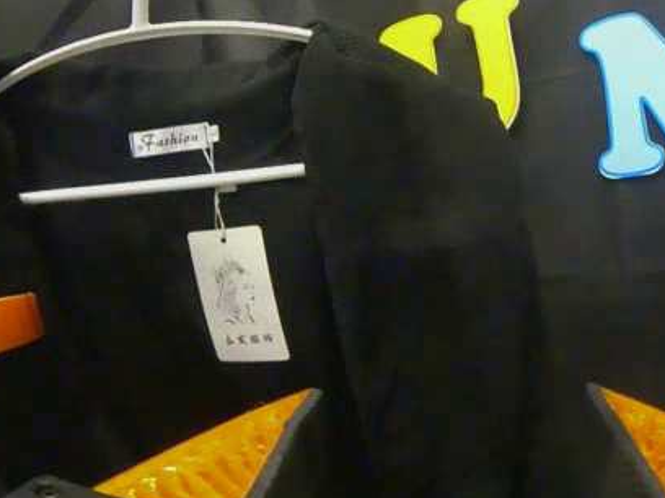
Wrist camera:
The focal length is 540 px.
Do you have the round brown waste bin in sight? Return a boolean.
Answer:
false
Find the garment and give the pixel. Answer "unknown" if you can't see it.
Answer:
(418, 297)
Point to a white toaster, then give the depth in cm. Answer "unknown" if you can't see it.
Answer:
unknown
